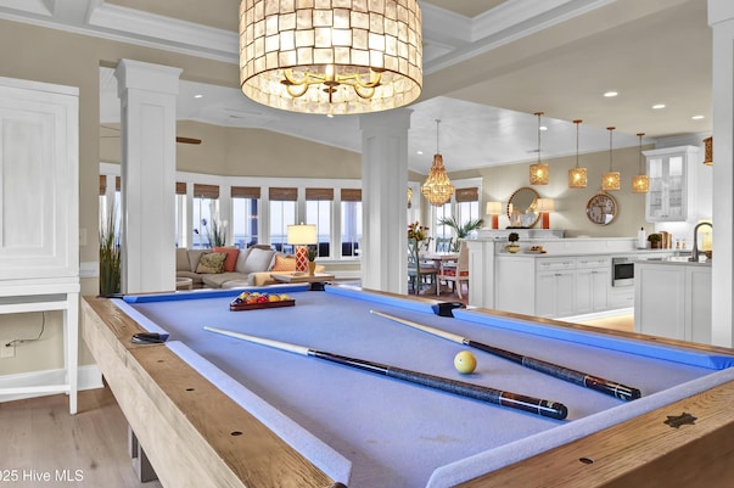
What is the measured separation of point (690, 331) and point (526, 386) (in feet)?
12.0

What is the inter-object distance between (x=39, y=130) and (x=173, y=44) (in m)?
1.25

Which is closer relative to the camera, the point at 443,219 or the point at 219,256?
the point at 219,256

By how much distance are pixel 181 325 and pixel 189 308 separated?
458mm

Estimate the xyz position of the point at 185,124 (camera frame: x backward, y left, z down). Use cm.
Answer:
(-918, 331, -218)

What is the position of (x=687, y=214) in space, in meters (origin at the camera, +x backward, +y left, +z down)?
(-7.56, -4.77, -0.44)

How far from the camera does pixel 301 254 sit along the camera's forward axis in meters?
6.82

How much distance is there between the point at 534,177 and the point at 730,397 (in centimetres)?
644

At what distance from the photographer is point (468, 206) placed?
11.4 meters

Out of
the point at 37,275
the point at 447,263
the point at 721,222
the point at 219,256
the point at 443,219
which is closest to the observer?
the point at 721,222

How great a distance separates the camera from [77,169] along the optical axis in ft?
10.8

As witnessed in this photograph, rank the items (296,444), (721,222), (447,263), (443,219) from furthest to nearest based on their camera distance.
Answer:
(443,219) → (447,263) → (721,222) → (296,444)

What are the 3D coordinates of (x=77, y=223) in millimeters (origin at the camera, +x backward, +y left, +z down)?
(-3339, 1920, -138)

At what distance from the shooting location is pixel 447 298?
8.02 meters

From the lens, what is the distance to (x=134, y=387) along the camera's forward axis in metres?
1.37

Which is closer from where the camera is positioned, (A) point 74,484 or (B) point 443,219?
(A) point 74,484

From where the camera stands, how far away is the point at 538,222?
9.84m

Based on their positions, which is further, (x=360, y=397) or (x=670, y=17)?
(x=670, y=17)

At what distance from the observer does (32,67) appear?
350 cm

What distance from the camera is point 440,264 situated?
8847mm

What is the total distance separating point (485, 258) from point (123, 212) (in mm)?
4295

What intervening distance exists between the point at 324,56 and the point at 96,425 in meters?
2.56

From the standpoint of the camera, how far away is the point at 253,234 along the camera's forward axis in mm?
10141
